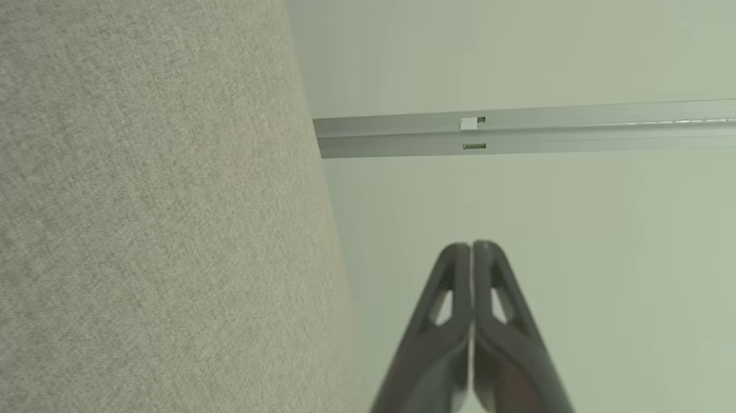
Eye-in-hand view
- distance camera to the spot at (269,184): 0.34 m
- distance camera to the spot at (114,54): 0.21 m
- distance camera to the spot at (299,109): 0.40 m
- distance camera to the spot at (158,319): 0.23 m
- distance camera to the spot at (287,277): 0.36 m
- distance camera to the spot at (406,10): 0.68 m
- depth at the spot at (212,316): 0.27 m
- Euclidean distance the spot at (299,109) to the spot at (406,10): 0.35 m
